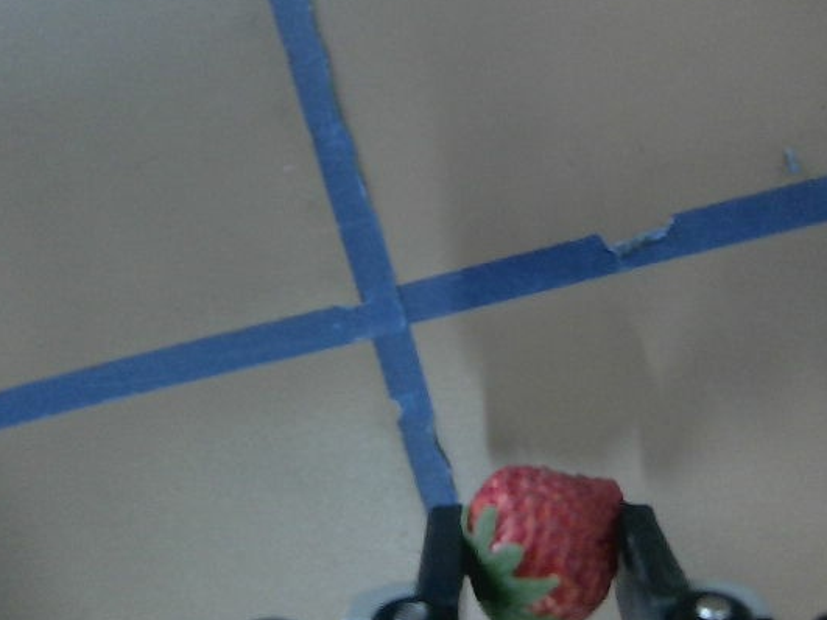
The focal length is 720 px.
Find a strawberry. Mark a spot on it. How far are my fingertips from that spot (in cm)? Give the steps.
Where the fingertips would meet: pixel (540, 551), depth ≈ 16.0 cm
Strawberry: pixel (539, 525), depth ≈ 13.0 cm
Ahead = object depth - fingertip depth = 13.0 - 16.0 = -3.0 cm
Right of the fingertips ≈ -0.2 cm
Down from the fingertips ≈ -1.6 cm
Total distance = √(ahead² + right² + down²) = √((-3.0)² + (-0.2)² + (-1.6)²) = 3.4 cm
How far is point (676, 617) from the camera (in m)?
0.112
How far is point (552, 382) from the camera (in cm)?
17.1
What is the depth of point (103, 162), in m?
0.175
